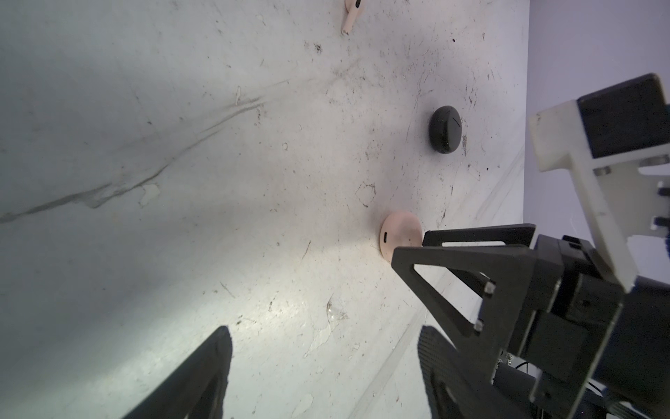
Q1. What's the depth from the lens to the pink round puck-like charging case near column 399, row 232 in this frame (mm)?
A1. 229 mm

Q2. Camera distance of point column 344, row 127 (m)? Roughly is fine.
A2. 0.18 m

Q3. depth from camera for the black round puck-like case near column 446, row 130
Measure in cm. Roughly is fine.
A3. 25 cm

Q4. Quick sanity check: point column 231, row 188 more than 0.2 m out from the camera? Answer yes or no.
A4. No

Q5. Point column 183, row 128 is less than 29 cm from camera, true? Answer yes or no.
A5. Yes

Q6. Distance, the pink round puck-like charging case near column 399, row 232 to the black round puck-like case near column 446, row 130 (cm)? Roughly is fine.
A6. 12 cm

